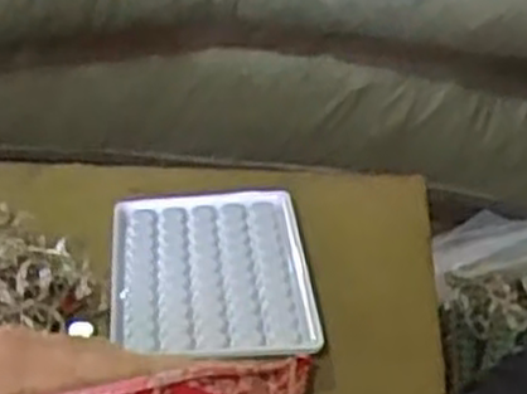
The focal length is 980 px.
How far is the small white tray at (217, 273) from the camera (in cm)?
48.2
